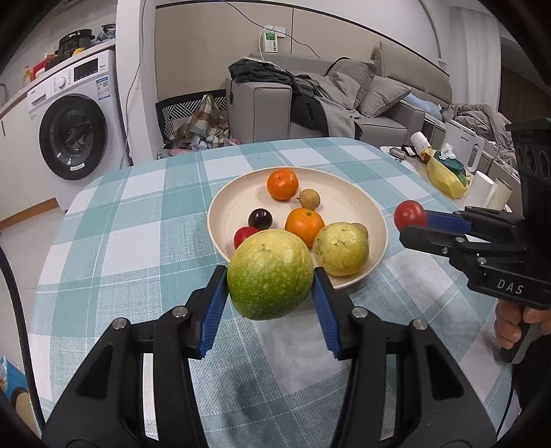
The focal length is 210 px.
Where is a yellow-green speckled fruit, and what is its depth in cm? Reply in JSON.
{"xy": [270, 270], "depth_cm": 9.4}
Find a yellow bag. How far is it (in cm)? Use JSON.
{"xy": [440, 176], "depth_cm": 48.8}
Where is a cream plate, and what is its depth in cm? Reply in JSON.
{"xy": [347, 203], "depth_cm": 27.0}
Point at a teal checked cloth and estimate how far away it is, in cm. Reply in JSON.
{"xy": [131, 251], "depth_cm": 20.1}
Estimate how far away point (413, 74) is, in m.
1.519
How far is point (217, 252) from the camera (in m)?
0.210
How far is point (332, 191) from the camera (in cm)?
28.6
